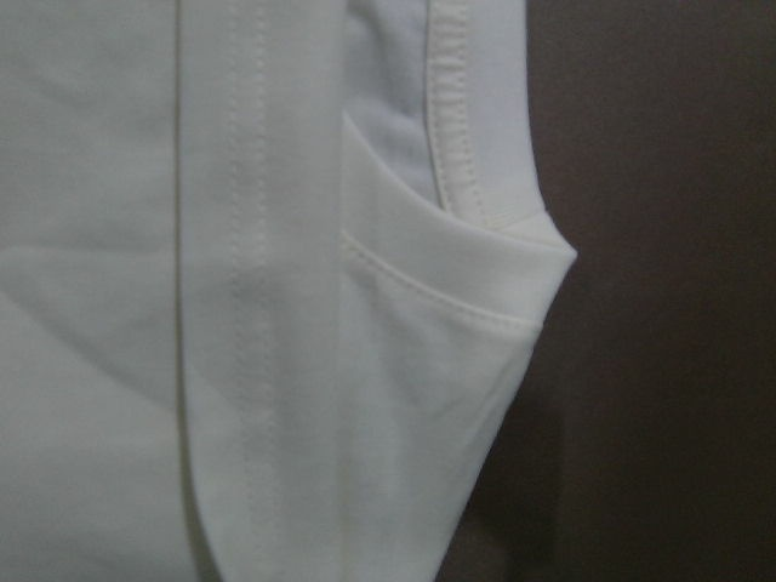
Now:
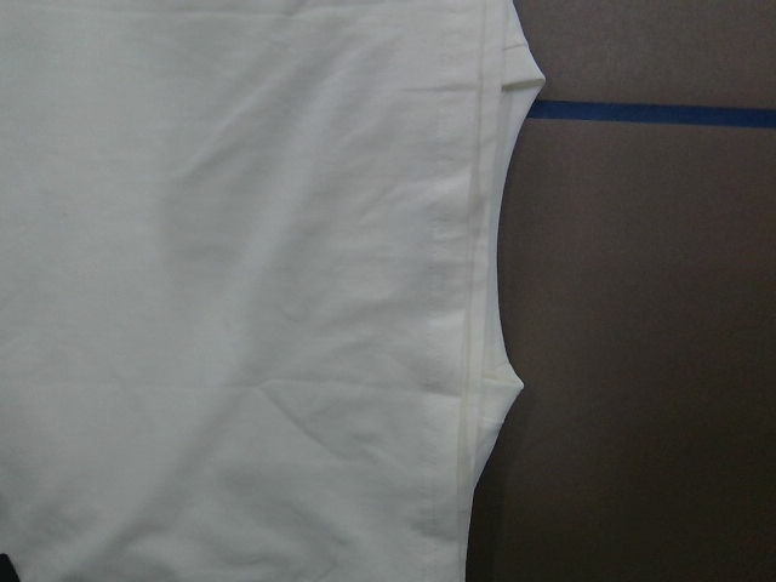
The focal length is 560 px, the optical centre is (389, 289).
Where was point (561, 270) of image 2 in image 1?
[636, 38]
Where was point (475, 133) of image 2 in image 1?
out of view
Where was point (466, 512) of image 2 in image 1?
[464, 509]
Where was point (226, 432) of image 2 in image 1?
out of view
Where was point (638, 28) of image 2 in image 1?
out of view
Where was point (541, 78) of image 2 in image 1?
out of view
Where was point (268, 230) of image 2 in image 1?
out of view
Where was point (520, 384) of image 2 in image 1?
[570, 251]
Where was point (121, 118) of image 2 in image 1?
out of view
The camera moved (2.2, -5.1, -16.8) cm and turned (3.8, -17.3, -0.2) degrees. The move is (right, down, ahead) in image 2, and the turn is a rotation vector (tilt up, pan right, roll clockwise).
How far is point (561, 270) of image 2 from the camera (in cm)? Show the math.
In image 1: (636, 38)
Lens distortion: small
Corrected for the turn = (636, 38) rotated by (-3.8, 17.3, 0.2) degrees = (866, 36)
Disparity in x = 866 − 561 = 305 px
Pixels from centre = 866 − 389 = 477 px
Depth = (focal length × move right − pixels from centre × move ahead) / disparity = (560 × 2.2 − 477 × (-16.8)) / 305 = (1232 − (-8013.6)) / 305 = 9245.6 / 305 = 30.3 cm
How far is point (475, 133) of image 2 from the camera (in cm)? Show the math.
In image 1: out of view, so can't triangulate
Estimated depth ≈ 29.8 cm
